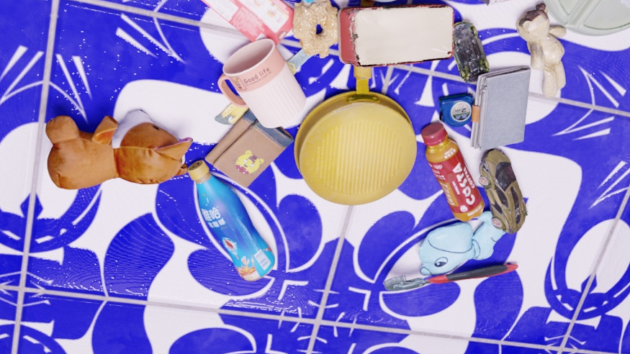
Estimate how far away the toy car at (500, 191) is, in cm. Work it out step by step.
Edge pixels: (488, 149), (515, 232)
Real span: about 14.8 cm
Apparent span = sqrt((515 - 488)^2 + (232 - 149)^2) = 87 px
Focal length: about 660 px
Distance from the camera = focal length * real span / apparent span = 660 * 14.8 / 87 = 112.3 cm
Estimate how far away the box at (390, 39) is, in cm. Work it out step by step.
Edge pixels: (339, 38), (453, 33)
Real span: about 16.5 cm
Apparent span = sqrt((453 - 339)^2 + (38 - 33)^2) = 114 px
Distance from the camera = focal length * real span / apparent span = 660 * 16.5 / 114 = 95.5 cm
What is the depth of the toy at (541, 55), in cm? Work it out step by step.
Edge pixels: (528, 10), (558, 92)
Real span: about 14.0 cm
Apparent span = sqrt((558 - 528)^2 + (92 - 10)^2) = 87 px
Distance from the camera = focal length * real span / apparent span = 660 * 14.0 / 87 = 106.2 cm
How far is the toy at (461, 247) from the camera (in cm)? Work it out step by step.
Edge pixels: (421, 264), (505, 232)
Real span: about 15.7 cm
Apparent span = sqrt((505 - 421)^2 + (264 - 232)^2) = 90 px
Distance from the camera = focal length * real span / apparent span = 660 * 15.7 / 90 = 115.1 cm
